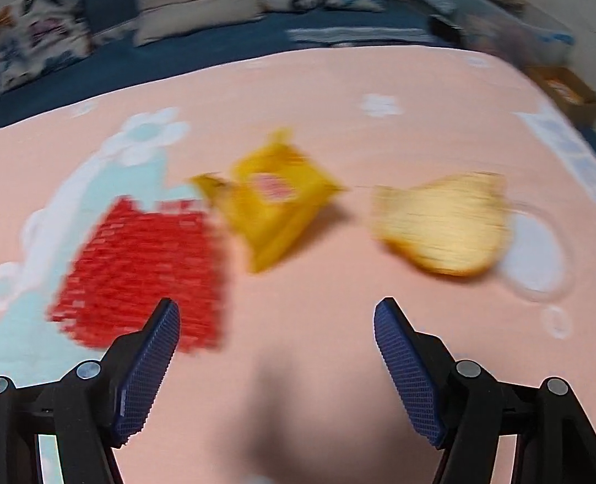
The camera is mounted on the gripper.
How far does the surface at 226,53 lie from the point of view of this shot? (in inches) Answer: 42.1 inches from the camera.
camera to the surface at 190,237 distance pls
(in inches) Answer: Somewhere near 8.9 inches.
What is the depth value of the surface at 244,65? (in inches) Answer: Looks like 15.5 inches.
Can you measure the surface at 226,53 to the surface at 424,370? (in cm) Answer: Straight line: 125.4 centimetres.
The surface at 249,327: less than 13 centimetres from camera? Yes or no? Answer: No.
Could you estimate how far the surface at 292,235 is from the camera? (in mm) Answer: It's roughly 230 millimetres from the lens.
